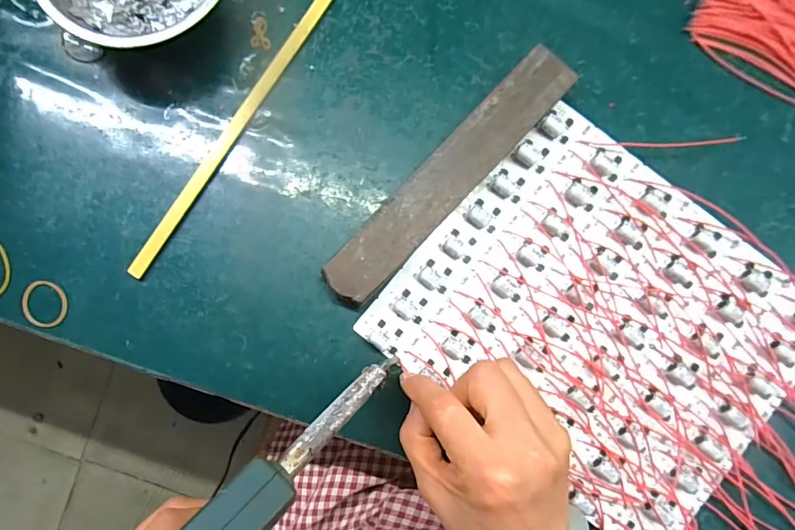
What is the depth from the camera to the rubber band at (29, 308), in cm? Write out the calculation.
Edge pixels: (44, 280), (44, 330)
Real size across the line of sight ≈ 3.3 cm
Apparent size = 330 − 280 = 50 px
Focal length ≈ 450 px
Depth = focal length × real size ÷ apparent size = 450 × 3.3 ÷ 50 = 29.7 cm
